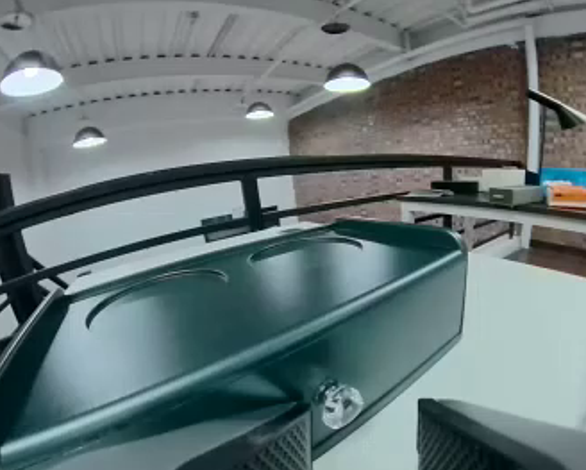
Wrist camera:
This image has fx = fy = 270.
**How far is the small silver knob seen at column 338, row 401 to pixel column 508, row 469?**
71 millimeters

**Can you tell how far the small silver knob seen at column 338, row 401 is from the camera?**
100 millimeters

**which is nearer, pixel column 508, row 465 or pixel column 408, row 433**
pixel column 508, row 465

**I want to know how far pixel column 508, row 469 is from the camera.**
40 millimeters

